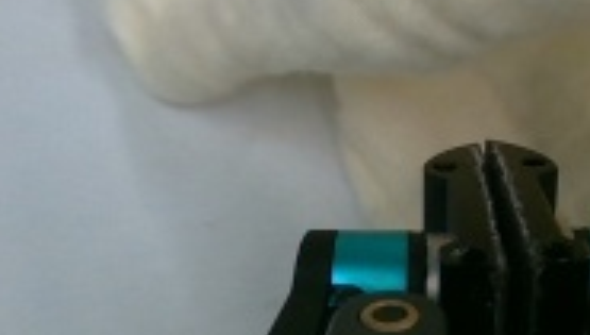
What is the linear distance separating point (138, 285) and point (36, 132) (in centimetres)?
3.7

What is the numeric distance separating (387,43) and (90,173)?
0.058 meters

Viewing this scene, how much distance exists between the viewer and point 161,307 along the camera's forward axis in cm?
11.5

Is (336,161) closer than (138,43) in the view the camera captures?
Yes

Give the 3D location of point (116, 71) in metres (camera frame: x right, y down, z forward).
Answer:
(-0.033, -0.018, 0.138)

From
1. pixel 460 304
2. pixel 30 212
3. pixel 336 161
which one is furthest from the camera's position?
pixel 30 212

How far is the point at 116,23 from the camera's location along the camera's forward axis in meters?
0.139

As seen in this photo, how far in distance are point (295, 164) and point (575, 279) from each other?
0.051m

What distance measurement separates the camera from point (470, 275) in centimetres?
7.8

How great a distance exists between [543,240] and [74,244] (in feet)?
0.260

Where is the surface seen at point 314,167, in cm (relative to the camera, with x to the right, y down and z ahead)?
(0.3, 0.0, 10.6)

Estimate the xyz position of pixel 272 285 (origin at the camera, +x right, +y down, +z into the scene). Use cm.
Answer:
(-0.3, 1.9, 11.4)

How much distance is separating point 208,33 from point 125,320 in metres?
0.048

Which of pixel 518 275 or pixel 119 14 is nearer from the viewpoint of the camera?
pixel 518 275

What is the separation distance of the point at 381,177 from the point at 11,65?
79mm

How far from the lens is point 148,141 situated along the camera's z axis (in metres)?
0.130

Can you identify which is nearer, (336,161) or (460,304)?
(460,304)

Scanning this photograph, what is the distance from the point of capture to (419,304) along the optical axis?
7.1 centimetres

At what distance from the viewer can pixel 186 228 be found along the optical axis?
0.121m

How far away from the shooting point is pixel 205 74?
0.126 meters

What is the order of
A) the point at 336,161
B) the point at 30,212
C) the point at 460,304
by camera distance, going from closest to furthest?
the point at 460,304 → the point at 336,161 → the point at 30,212

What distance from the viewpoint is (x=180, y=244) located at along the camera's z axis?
0.120 m

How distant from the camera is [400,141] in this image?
4.10 inches
